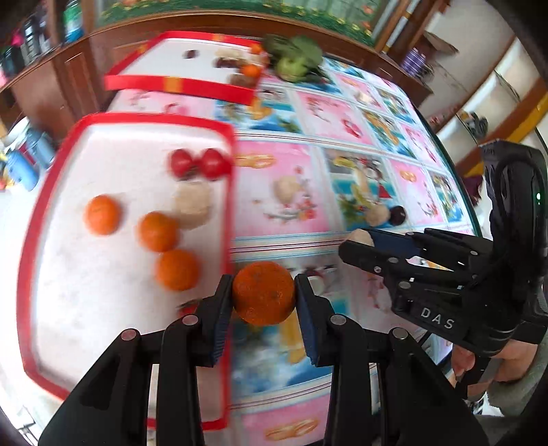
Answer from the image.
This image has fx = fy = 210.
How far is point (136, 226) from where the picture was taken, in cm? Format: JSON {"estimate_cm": 17.1}
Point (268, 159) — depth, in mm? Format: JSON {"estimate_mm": 248}
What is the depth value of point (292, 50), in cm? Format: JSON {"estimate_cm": 28.5}
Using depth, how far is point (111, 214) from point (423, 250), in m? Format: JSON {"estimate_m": 0.260}
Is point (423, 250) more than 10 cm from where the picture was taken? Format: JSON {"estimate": true}
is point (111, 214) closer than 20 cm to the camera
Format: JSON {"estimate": true}
